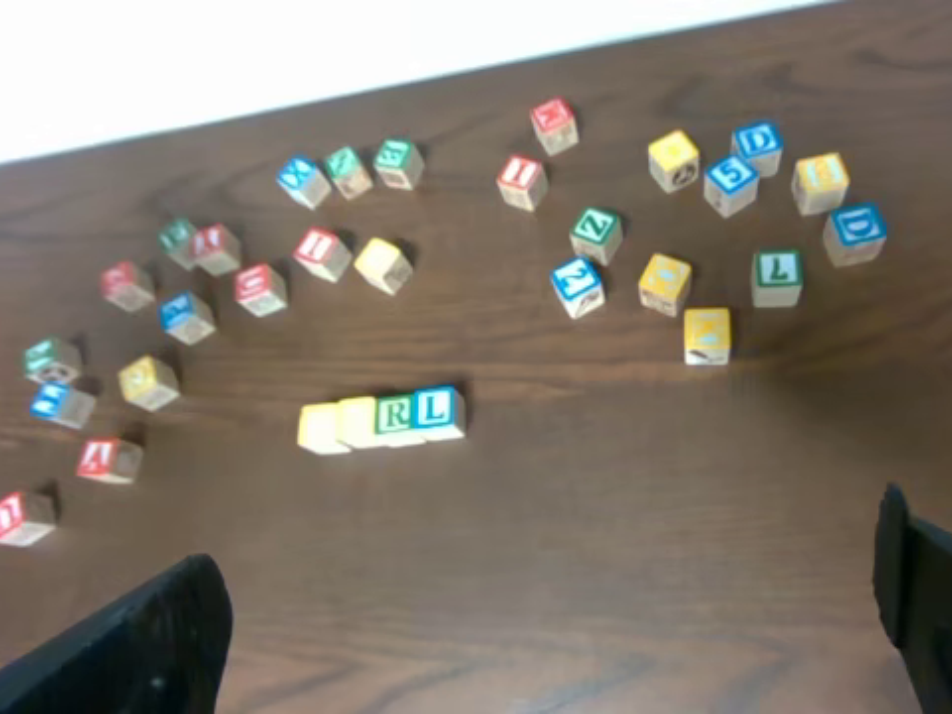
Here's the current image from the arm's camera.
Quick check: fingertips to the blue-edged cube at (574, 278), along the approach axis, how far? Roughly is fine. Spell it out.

Three hundred eighty-nine millimetres

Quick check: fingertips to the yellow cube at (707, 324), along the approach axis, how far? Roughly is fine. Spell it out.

Three hundred forty-two millimetres

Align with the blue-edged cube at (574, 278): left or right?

Right

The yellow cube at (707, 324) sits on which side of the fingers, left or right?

Right

